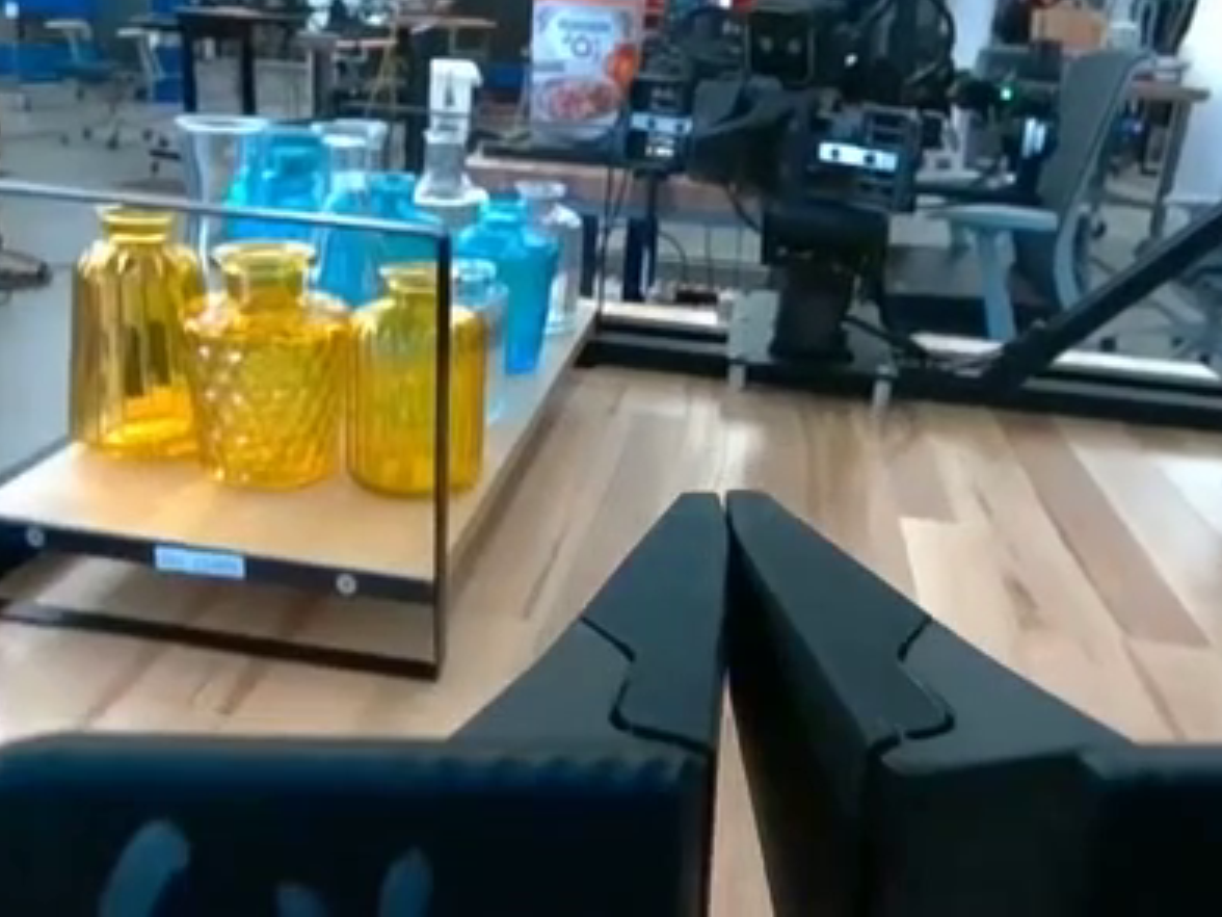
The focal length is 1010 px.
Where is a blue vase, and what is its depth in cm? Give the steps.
Location: (497, 241)
Opposite edges: (491, 205), (545, 341)
Size in the image = √((545 - 491)² + (341 - 205)²) = 146 px
True size ≈ 8.8 cm
Depth = focal length · true size / size in the image = 1010 · 8.8 / 146 = 60.9 cm
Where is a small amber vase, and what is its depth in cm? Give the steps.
Location: (269, 329)
Opposite edges: (191, 364), (347, 364)
Size in the image = 347 - 191 = 156 px
True size ≈ 6.5 cm
Depth = focal length · true size / size in the image = 1010 · 6.5 / 156 = 42.1 cm
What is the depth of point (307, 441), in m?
0.447
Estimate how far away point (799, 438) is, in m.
0.670
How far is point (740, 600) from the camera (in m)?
0.085
